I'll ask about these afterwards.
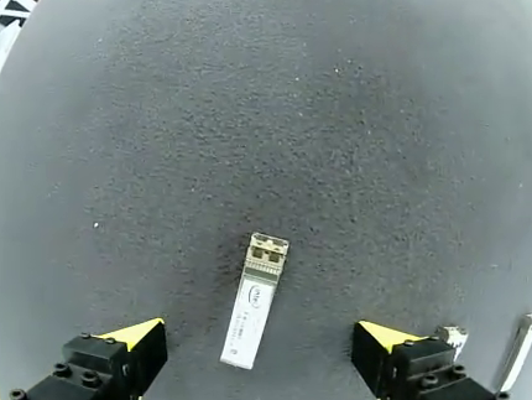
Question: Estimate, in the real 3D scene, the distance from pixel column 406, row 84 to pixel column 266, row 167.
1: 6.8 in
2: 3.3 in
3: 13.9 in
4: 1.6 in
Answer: 2: 3.3 in

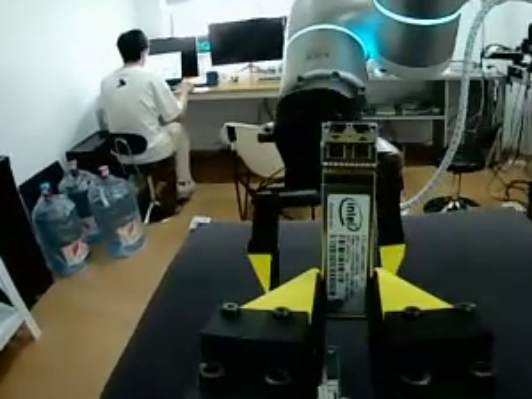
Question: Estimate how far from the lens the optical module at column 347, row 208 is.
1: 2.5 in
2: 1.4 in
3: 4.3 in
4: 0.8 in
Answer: 3: 4.3 in

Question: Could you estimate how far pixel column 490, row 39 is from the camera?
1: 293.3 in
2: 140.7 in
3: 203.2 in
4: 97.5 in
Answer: 4: 97.5 in

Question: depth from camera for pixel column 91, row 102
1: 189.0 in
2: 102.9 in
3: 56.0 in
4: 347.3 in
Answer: 2: 102.9 in

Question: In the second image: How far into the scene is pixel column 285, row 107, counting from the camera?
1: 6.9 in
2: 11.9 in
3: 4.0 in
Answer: 2: 11.9 in

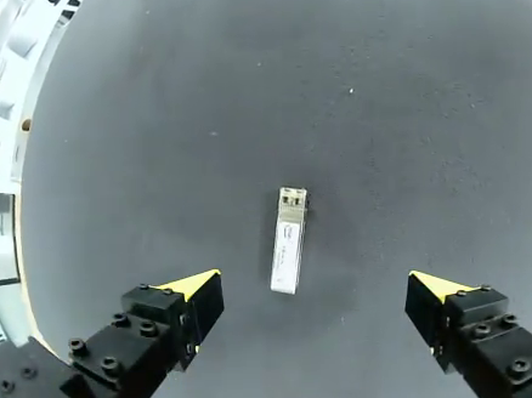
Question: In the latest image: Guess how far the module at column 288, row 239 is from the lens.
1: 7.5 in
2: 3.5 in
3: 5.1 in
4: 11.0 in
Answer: 3: 5.1 in

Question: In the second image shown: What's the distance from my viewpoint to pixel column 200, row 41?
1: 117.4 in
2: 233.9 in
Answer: 1: 117.4 in

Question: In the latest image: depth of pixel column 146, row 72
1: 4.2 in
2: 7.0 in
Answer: 2: 7.0 in

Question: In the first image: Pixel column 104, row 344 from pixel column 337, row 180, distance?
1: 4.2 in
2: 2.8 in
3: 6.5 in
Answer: 1: 4.2 in

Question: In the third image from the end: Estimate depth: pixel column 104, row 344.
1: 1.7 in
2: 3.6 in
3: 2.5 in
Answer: 3: 2.5 in

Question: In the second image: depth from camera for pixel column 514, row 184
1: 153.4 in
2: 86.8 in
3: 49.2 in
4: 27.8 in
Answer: 2: 86.8 in

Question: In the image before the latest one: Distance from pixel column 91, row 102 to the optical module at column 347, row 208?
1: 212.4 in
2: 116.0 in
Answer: 2: 116.0 in

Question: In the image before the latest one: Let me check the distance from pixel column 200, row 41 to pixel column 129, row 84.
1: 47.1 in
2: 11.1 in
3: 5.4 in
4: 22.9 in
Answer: 1: 47.1 in

